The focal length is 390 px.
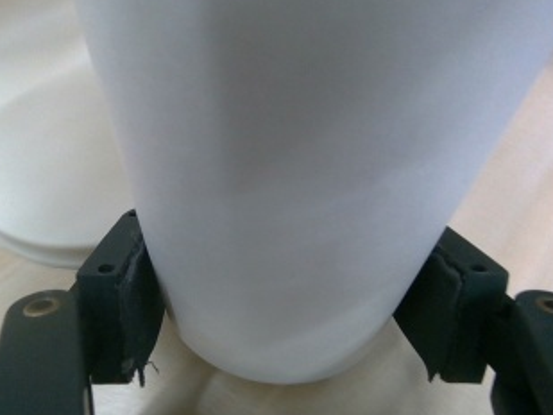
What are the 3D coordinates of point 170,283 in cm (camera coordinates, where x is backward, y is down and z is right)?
(-7.2, 1.4, -2.0)

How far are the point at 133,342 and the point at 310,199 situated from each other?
0.145 feet

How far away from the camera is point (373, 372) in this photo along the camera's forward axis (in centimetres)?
10.5

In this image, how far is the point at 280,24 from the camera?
0.035 metres

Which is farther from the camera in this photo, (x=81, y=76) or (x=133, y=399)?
(x=81, y=76)

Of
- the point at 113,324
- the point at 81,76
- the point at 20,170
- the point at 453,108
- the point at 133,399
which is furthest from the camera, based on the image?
the point at 81,76

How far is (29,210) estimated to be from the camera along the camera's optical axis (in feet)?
0.369

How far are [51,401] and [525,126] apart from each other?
0.586 ft

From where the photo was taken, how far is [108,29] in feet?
0.131

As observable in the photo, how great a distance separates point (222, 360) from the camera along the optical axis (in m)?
0.082

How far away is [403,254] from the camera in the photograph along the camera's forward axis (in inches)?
2.49

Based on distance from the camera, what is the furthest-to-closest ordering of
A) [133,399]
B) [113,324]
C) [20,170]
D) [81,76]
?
[81,76]
[20,170]
[133,399]
[113,324]

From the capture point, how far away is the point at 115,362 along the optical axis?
0.218 feet

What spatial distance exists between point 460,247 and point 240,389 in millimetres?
63

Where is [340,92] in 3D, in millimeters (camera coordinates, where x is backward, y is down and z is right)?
(-40, -12, 6)

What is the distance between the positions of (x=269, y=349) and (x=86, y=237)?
0.216ft

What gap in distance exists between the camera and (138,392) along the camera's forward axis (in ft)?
0.313

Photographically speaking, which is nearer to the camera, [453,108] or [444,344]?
[453,108]

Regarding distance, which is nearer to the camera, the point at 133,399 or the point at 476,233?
the point at 133,399

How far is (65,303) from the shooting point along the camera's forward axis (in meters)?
0.058

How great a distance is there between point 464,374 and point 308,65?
0.064m

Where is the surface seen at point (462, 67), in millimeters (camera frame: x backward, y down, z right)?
(-40, -14, 18)
